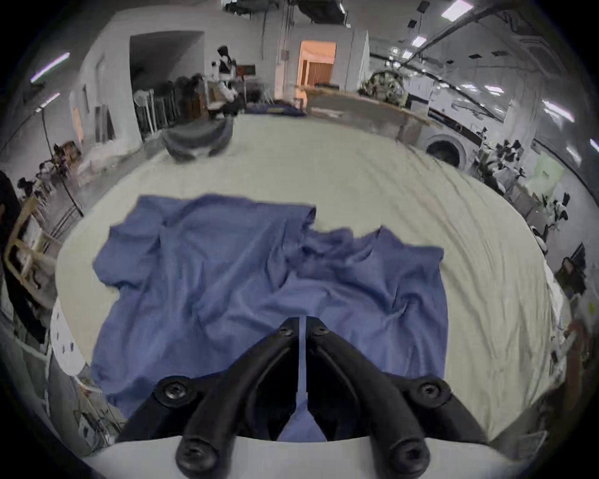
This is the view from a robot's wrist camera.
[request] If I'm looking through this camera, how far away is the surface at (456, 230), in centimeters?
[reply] ~29.7 cm.
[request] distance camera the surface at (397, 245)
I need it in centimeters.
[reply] ~23.5 cm.
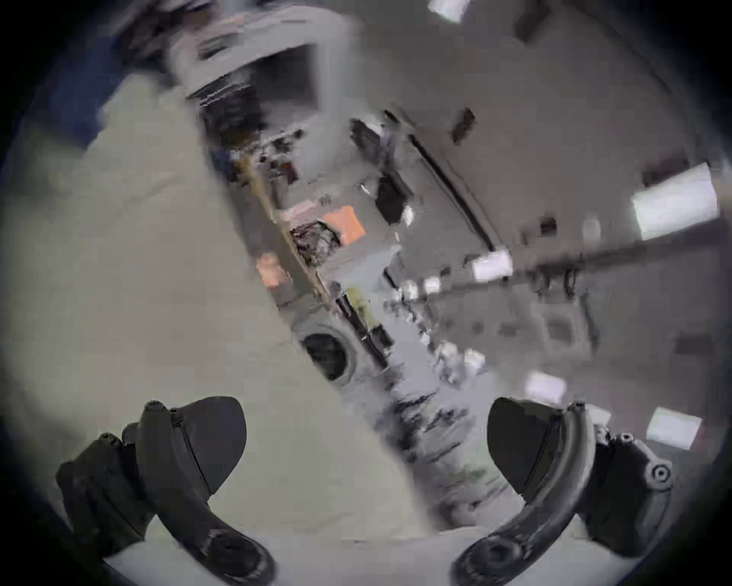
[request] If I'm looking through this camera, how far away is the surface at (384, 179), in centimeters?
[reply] ~533.2 cm.
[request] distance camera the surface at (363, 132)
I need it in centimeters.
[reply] ~490.2 cm.
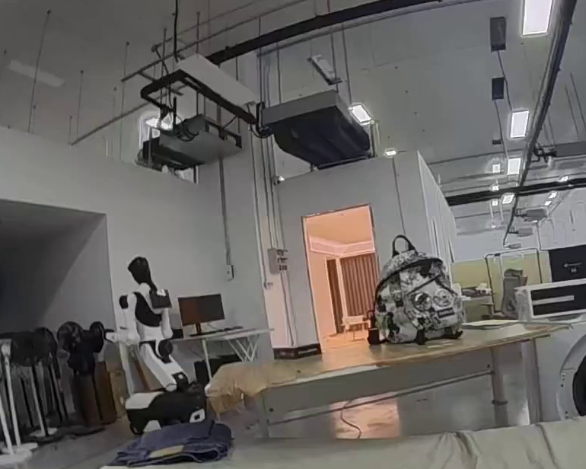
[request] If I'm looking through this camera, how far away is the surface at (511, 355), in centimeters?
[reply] ~122.4 cm.
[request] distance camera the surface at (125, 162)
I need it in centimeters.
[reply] ~562.4 cm.
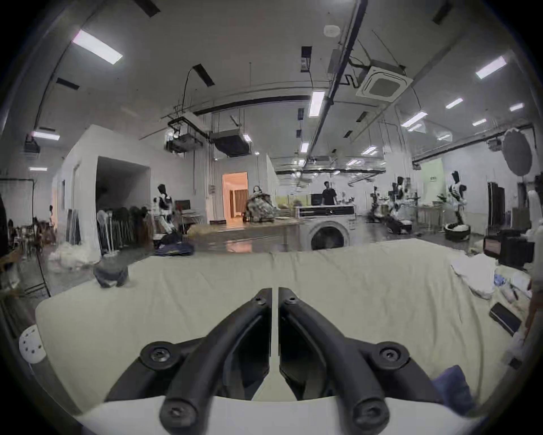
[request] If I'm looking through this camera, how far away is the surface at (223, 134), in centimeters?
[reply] ~490.8 cm.
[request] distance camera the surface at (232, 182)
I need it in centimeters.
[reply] ~683.7 cm.
